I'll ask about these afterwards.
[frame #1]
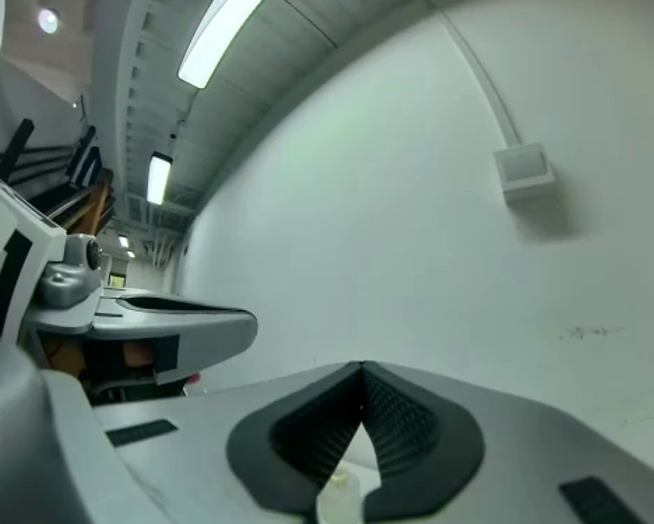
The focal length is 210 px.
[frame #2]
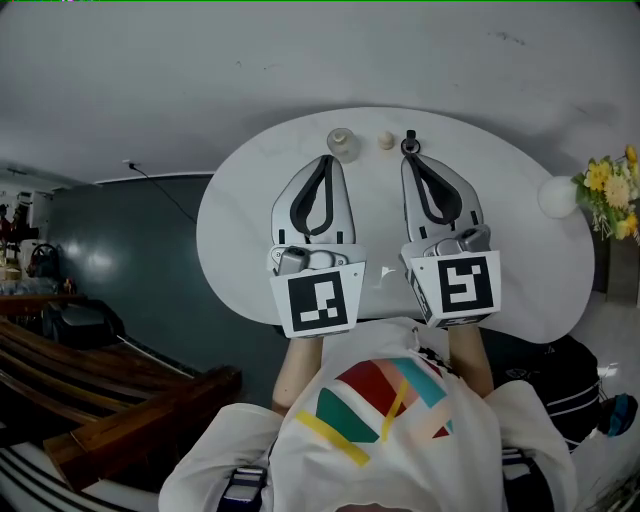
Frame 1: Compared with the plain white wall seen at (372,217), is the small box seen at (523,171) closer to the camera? Yes
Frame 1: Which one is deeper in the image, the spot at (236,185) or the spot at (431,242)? The spot at (236,185)
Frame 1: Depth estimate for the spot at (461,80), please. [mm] 341 mm
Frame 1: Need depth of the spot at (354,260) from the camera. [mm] 500 mm
